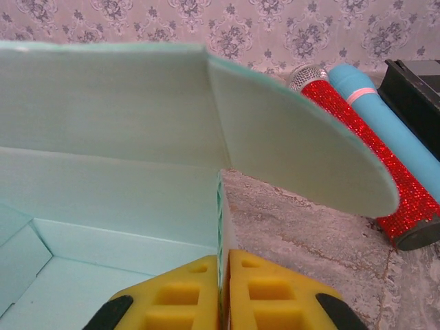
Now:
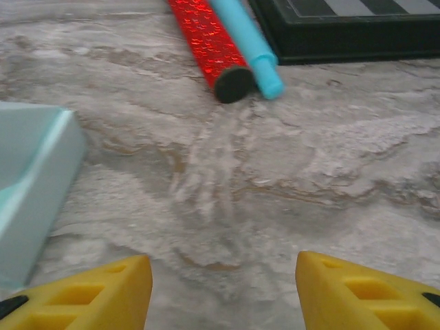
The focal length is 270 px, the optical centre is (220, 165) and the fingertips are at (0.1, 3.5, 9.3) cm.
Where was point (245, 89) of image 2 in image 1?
[435, 237]
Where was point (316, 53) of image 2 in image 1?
out of view
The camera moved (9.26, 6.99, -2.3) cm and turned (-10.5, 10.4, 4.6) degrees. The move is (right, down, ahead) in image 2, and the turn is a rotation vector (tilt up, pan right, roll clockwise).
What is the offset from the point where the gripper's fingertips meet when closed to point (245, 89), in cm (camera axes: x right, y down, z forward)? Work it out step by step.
In image 1: (435, 237)
Lens distortion: small
With the camera's turn undone = (435, 237) rotated by (10.5, -10.4, -4.6) degrees = (363, 168)
Disparity in x = 363 − 245 = 118 px
Pixels from centre = 363 − 220 = 143 px
Depth = (focal length × move right − pixels from centre × move ahead) / disparity = (270 × 9.26 − 143 × (-2.3)) / 118 = (2500.2 − (-328.9)) / 118 = 2829.1 / 118 = 24.0 cm
Right of the camera = (x − centre x) × depth / focal length = (245 − 220) × 24.0 / 270 = 2.2 cm
Down from the camera = (y − centre y) × depth / focal length = (89 − 165) × 24.0 / 270 = -6.8 cm
From the fingertips = (right, down, depth) − fingertips = (2.2, -6.8, 24.0) − (0.1, 3.5, 9.3) = (2.1, -10.3, 14.7) cm
Is that point where the fingertips would close? no
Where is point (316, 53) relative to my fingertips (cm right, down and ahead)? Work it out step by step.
In image 1: out of view, so can't triangulate
Depth by eye ≈ 27.8 cm
Right of the camera ≈ 10.0 cm
Down from the camera ≈ -11.7 cm
From the fingertips = (right, down, depth) − fingertips = (10.0, -11.7, 27.8) − (0.1, 3.5, 9.3) = (9.9, -15.2, 18.5) cm
Is that point where the fingertips would close? no
